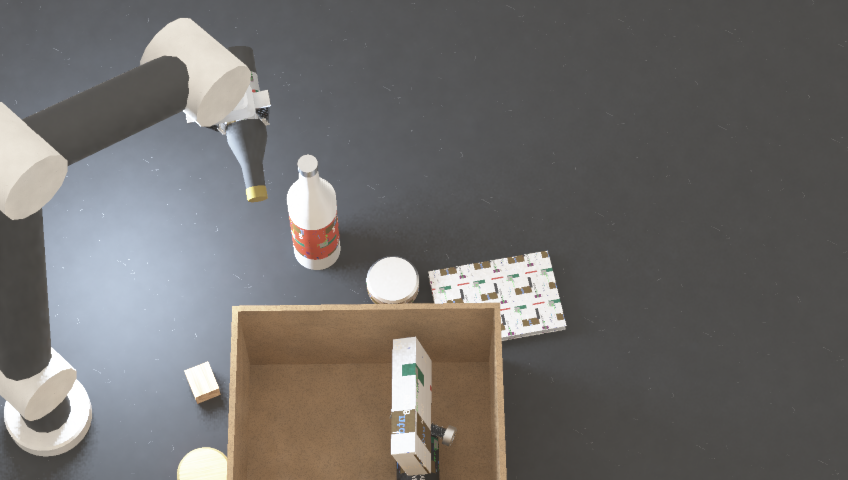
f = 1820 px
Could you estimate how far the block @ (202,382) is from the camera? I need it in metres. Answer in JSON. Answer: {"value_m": 2.87}
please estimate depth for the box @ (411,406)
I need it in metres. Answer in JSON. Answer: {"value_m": 2.69}
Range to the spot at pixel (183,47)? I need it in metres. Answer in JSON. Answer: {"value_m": 2.40}
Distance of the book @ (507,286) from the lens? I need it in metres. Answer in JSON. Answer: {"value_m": 2.96}
